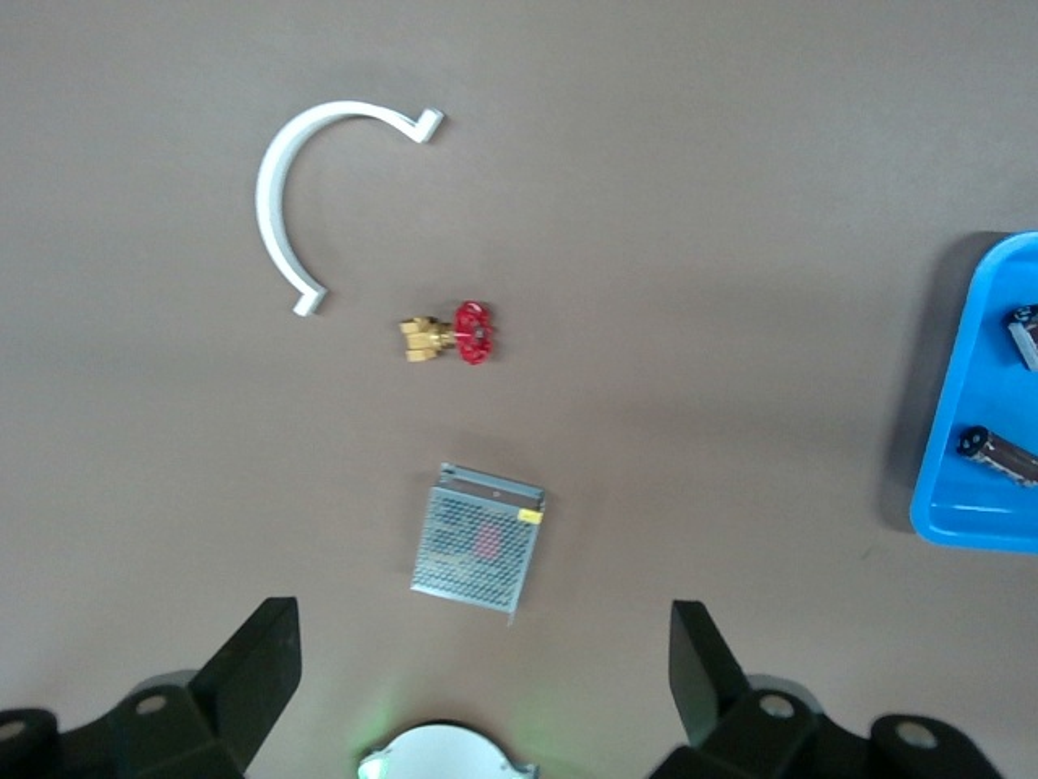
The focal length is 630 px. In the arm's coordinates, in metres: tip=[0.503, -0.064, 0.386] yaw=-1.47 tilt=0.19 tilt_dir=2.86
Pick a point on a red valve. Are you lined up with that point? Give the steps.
Red valve: at (474, 331)
Going straight down, the gripper lands at: (544, 347)
Offset right in the picture ≈ -0.054 m
Offset up in the picture ≈ 0.021 m
Picture right, in the arm's axes = (cos(yaw), sin(yaw)) = (cos(-1.47), sin(-1.47)) = (0.101, -0.995)
Picture up, in the arm's axes = (-sin(yaw), cos(yaw)) = (0.995, 0.101)
Move = offset right * picture right + offset up * picture up = -0.054 * (0.101, -0.995) + 0.021 * (0.995, 0.101) = (0.015, 0.056) m
Target = tip + move = (0.503, -0.064) + (0.015, 0.056) = (0.518, -0.008) m
Length of the move = sqrt(0.015^2 + 0.056^2) = 0.058 m
Lined up (within 0.02 m)? 0.058 >= 0.02, so no
